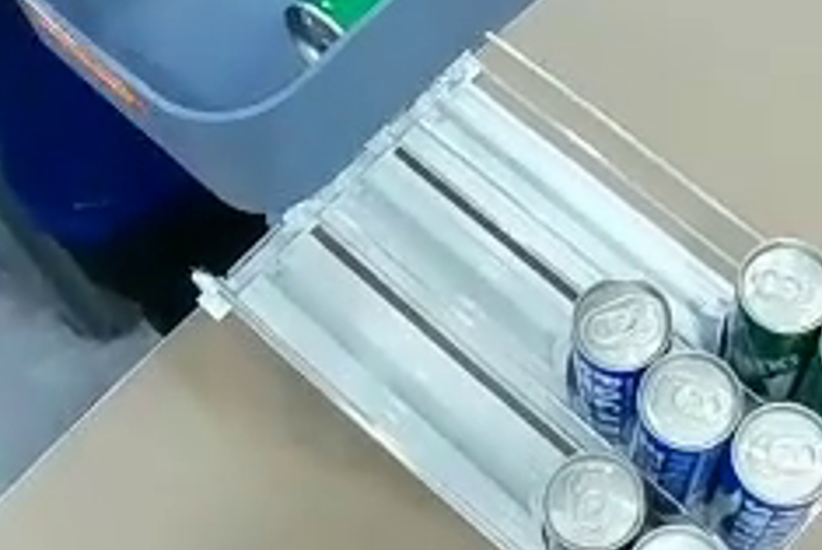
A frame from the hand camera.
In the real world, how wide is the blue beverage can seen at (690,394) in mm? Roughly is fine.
Approx. 44mm

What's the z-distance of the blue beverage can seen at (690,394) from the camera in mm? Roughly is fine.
Approx. 611mm

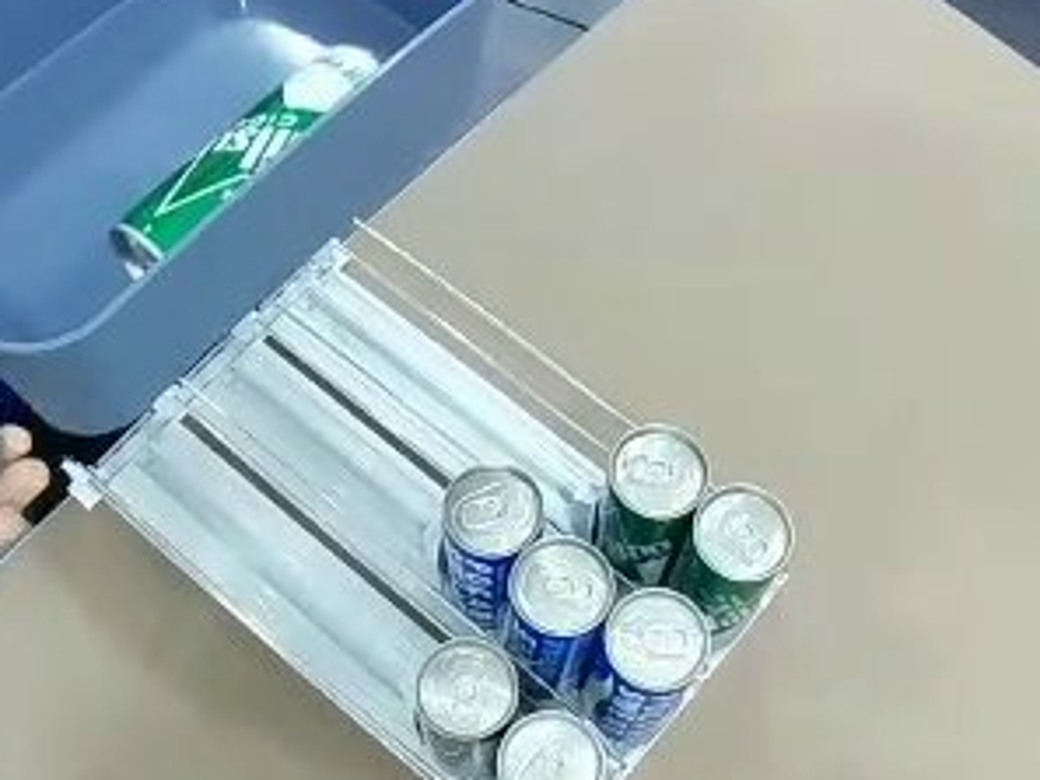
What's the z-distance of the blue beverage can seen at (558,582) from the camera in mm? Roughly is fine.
Approx. 610mm

